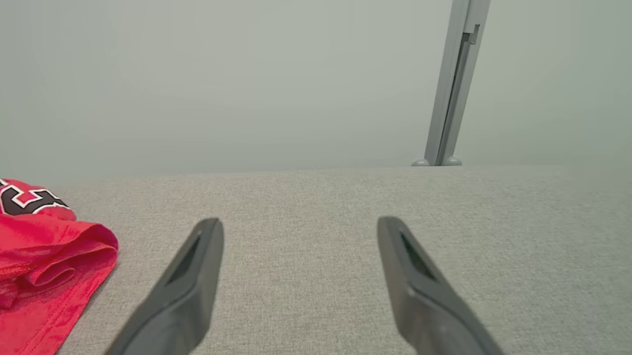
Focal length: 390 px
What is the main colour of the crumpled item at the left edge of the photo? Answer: Red
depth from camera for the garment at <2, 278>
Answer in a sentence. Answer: The camera is 9.3 inches from the garment at <2, 278>.
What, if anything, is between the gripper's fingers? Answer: The gripper is open and isn't holding anything.
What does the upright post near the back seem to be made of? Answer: Grey metal
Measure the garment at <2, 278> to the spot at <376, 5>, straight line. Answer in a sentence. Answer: My estimate is 25.5 inches.
